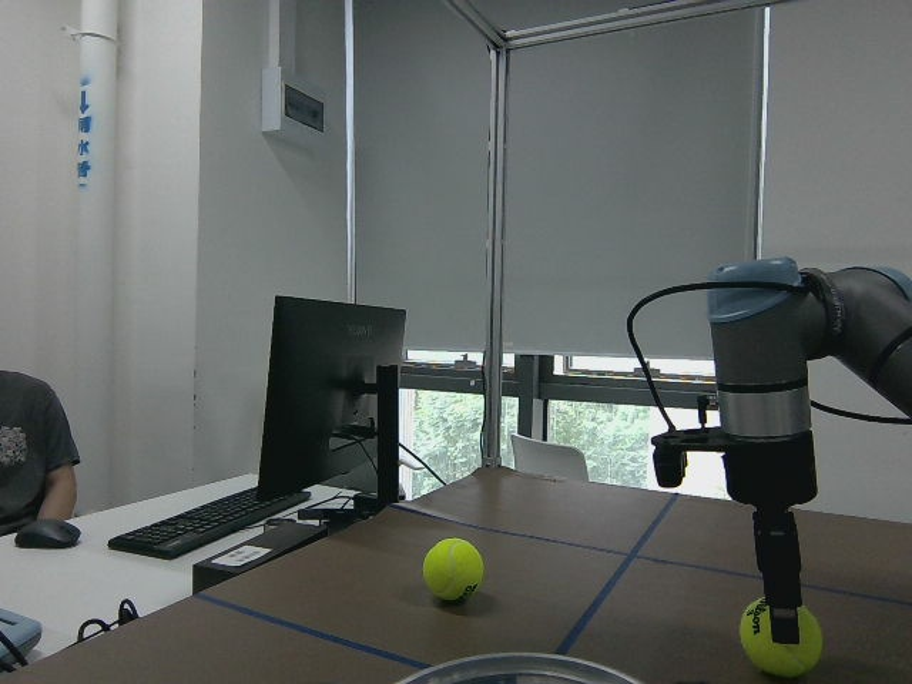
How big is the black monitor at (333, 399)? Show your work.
Physical span ≈ 31.9 cm
Edges: (328, 482), (339, 302)
Span in pixels = √((339 − 328)² + (482 − 302)²) = 180 px
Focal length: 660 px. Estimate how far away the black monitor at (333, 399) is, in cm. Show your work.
Distance from the camera = focal length × physical span ÷ span in pixels = 660 × 31.9 ÷ 180 = 117.0 cm
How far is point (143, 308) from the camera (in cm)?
232.5
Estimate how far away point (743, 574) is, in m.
0.843
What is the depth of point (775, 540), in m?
0.531
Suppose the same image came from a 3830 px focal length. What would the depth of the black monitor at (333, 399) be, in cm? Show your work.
Distance from the camera = focal length × physical span ÷ span in pixels = 3830 × 31.9 ÷ 180 = 678.8 cm
